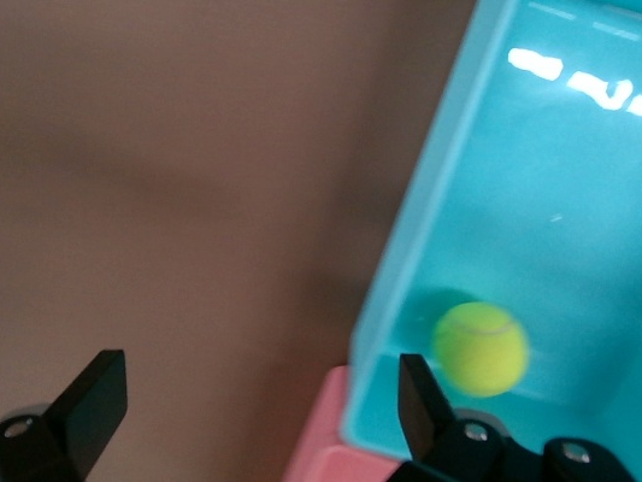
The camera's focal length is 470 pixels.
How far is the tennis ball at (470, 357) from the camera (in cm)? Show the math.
True span ≈ 6.4 cm
Opposite edges: (448, 380), (512, 317)
Span in pixels = sqrt((512 - 448)^2 + (380 - 317)^2) = 90 px
Depth = focal length * true span / span in pixels = 470 * 6.4 / 90 = 33.4 cm
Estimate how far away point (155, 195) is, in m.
0.35
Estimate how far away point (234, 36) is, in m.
0.32
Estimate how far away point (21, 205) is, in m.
0.36
